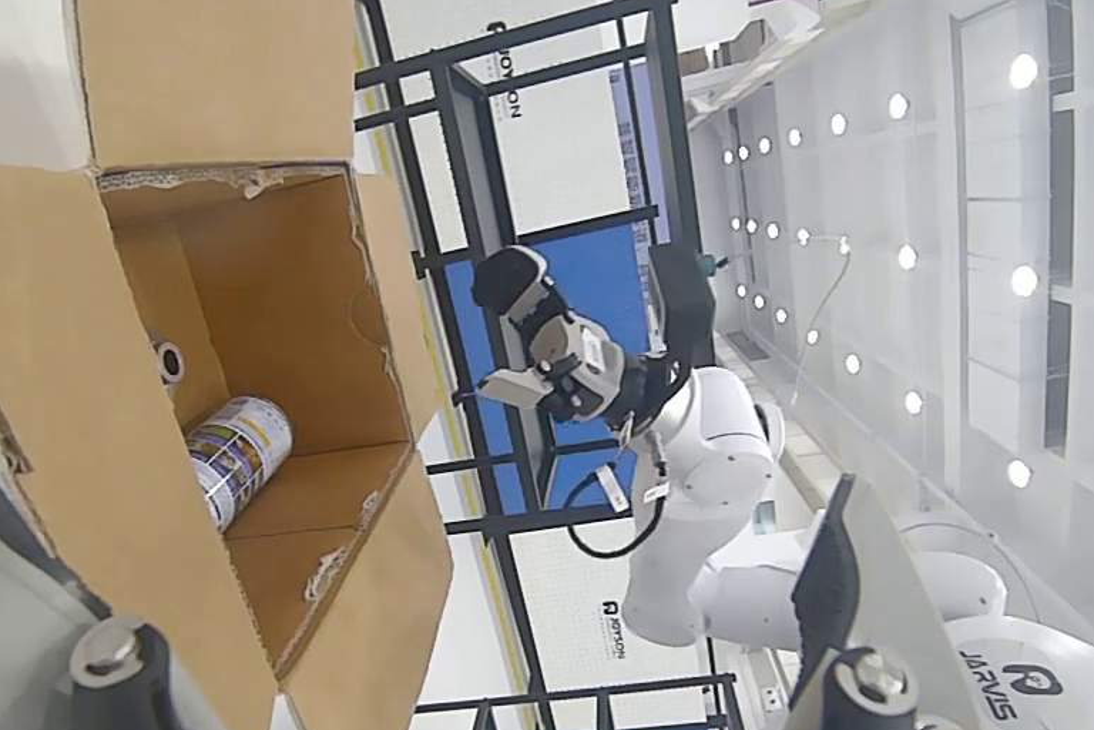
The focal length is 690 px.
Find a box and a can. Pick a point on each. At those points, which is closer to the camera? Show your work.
Box: at (202, 46), depth ≈ 28.4 cm
Can: at (240, 446), depth ≈ 47.9 cm
Comparison: 28.4 < 47.9
Closer to the camera: box
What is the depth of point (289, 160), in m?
0.39
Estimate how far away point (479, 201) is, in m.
1.16
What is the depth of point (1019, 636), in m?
0.49
